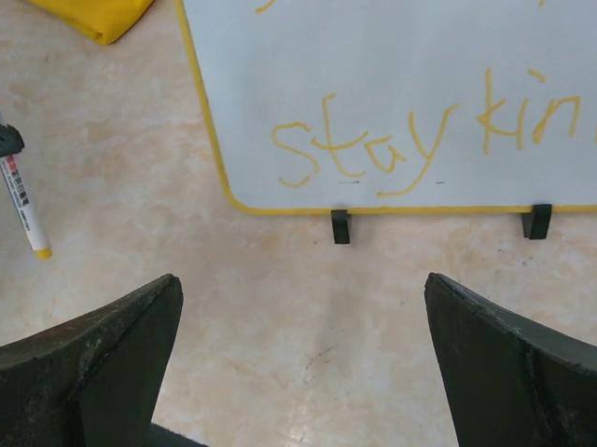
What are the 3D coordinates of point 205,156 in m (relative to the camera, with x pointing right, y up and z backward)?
(-0.092, 0.066, -0.406)

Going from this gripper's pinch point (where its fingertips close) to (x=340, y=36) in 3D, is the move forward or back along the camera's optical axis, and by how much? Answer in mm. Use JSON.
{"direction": "forward", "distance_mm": 104}

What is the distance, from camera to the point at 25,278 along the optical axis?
1.323ft

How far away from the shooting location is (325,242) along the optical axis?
357 mm

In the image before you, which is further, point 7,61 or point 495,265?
point 7,61

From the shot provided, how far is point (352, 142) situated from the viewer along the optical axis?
29.5 cm

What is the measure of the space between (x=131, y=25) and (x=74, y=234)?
24.9 centimetres

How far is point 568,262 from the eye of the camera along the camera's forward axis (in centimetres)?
31.4

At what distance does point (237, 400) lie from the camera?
0.332 metres

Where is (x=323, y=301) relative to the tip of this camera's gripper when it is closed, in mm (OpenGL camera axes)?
(19, -45, -194)

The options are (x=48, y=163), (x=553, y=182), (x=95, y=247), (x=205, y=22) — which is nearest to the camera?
(x=205, y=22)

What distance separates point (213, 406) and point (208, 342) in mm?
52

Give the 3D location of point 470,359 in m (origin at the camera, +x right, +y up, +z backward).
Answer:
(0.046, -0.036, -0.104)

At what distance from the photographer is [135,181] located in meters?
0.412

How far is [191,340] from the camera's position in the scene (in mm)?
354

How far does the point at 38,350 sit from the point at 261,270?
0.283 metres

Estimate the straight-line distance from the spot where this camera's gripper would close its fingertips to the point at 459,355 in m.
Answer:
0.059

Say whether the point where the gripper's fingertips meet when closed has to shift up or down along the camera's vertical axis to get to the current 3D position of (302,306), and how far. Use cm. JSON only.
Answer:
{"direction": "down", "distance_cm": 5.0}

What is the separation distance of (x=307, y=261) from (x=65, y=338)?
0.275m

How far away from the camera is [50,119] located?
0.457m

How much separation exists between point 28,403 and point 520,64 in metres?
0.286

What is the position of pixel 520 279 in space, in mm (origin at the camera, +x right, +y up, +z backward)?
(180, -46, -318)

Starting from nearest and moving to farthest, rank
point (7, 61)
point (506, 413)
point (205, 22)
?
point (506, 413)
point (205, 22)
point (7, 61)

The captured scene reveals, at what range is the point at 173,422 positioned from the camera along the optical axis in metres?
0.337

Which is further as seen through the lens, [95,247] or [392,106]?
[95,247]

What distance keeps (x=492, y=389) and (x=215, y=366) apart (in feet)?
0.949

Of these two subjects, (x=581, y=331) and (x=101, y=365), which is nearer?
(x=101, y=365)
